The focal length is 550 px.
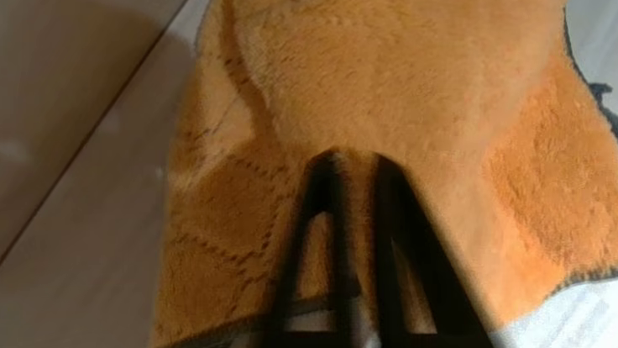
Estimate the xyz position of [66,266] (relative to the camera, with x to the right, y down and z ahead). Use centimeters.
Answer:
(-8.9, 3.4, 19.9)

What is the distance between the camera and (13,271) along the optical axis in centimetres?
19.9

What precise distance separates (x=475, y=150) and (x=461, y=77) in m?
0.020

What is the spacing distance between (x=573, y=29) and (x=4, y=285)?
23.3 cm

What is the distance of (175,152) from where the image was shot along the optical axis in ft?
0.604

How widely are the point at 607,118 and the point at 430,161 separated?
0.282 feet

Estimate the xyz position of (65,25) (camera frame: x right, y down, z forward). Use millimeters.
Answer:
(-70, -43, 157)

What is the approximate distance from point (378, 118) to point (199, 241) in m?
0.072

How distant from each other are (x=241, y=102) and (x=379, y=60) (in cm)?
5.1

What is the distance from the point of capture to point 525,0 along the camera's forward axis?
0.145 metres

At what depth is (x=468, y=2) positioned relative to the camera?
14.2cm

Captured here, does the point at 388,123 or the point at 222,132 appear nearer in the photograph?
the point at 388,123

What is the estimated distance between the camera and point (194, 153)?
177 millimetres

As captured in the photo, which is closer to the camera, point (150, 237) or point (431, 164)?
point (431, 164)

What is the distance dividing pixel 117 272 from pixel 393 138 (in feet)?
0.393

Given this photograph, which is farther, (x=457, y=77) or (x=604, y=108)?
(x=604, y=108)

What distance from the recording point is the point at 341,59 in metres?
0.140

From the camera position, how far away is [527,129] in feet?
0.565

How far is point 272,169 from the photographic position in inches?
6.62

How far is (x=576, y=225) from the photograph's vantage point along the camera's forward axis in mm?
167

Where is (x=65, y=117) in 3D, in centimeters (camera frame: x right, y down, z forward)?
(-8.5, -2.0, 19.0)
